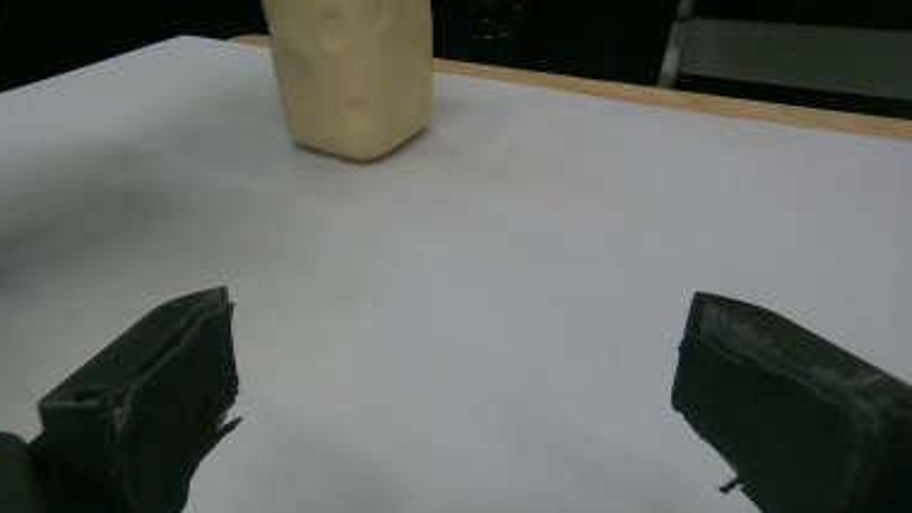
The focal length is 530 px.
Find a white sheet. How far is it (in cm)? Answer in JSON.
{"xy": [518, 242], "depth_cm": 26.3}
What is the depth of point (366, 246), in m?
0.267
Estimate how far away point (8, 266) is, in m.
0.274
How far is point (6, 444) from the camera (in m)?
0.062
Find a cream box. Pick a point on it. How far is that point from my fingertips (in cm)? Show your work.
Where the fingertips would meet: at (442, 319), depth ≈ 11.2 cm
Cream box: at (357, 73), depth ≈ 29.7 cm
Forward = object depth - fingertip depth = 29.7 - 11.2 = 18.5 cm
Right of the fingertips ≈ -3.4 cm
Down from the fingertips ≈ -12.9 cm
Distance = √(forward² + right² + down²) = √(18.5² + (-3.4)² + (-12.9)²) = 22.8 cm
